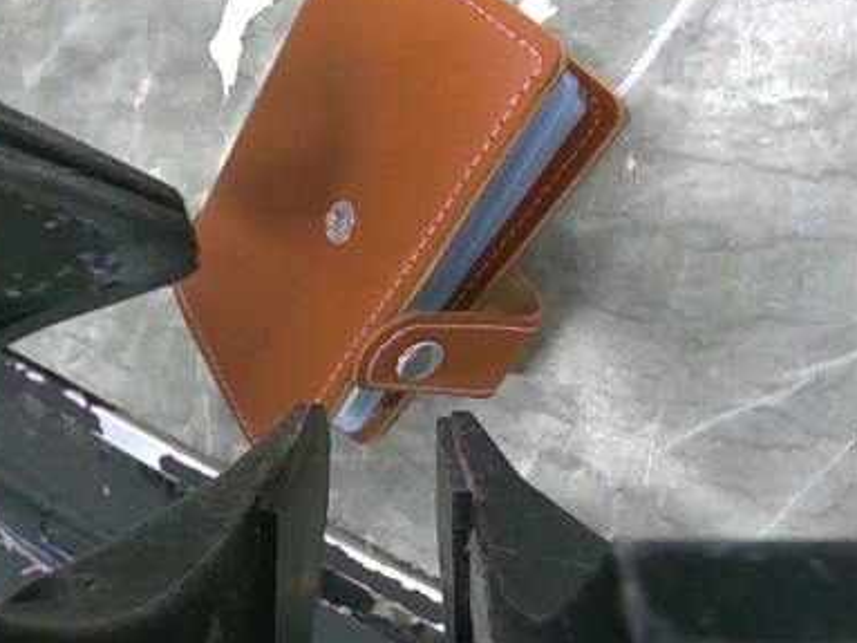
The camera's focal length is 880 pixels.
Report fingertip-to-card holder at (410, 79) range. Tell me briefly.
approx 6.3 cm
